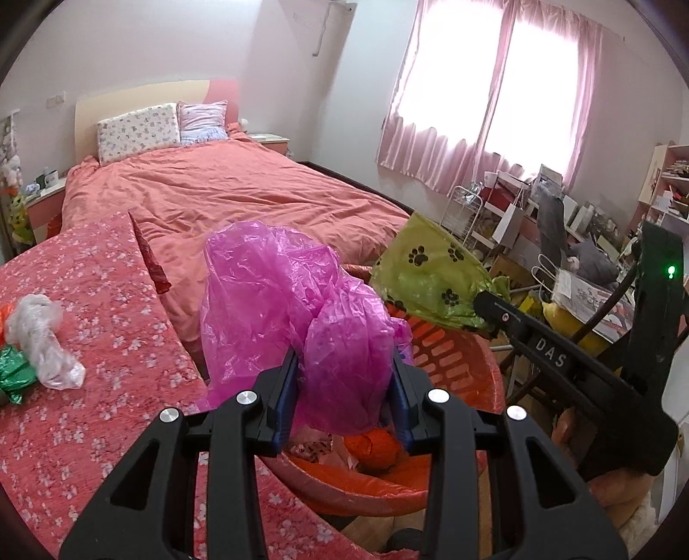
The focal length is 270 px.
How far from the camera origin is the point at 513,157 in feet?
5.398

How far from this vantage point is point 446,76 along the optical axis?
169.9 centimetres

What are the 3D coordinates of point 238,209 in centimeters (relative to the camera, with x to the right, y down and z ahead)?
(-39.8, -27.3, 92.4)

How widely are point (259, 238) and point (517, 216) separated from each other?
70.36 inches

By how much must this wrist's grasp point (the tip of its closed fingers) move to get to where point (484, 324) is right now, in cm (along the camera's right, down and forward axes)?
(10.7, -0.2, 4.9)

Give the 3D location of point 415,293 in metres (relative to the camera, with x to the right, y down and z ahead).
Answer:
(0.054, 0.009, 0.196)

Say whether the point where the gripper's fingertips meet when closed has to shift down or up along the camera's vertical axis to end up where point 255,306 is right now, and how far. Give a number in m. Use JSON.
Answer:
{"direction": "up", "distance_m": 0.024}

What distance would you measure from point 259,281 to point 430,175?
2.415 metres

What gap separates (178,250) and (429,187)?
6.960 feet

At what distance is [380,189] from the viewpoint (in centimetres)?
263.9

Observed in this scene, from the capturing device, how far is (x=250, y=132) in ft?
7.517

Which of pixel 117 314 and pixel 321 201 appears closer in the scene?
pixel 117 314

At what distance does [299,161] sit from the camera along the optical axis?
301.7 centimetres

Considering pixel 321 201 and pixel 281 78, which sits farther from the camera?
pixel 281 78

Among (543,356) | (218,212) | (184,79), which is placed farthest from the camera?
(184,79)

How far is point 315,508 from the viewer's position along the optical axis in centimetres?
13.2

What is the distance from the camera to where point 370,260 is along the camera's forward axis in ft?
3.066

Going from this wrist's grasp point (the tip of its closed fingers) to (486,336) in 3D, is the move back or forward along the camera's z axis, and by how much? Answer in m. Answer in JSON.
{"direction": "forward", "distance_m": 0.049}

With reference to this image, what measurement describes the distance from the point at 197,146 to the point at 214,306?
2.055 m

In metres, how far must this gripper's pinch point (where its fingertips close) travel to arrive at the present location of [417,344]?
0.264

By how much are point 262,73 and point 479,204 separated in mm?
2333

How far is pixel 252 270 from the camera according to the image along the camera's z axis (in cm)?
11.9

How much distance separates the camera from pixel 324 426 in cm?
9.7

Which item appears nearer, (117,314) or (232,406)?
(232,406)

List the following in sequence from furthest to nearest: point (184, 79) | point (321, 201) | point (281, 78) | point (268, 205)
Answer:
point (281, 78) → point (184, 79) → point (321, 201) → point (268, 205)

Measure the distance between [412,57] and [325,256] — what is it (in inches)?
108.35

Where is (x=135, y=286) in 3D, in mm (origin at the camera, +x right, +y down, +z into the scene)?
(-218, 6, 216)
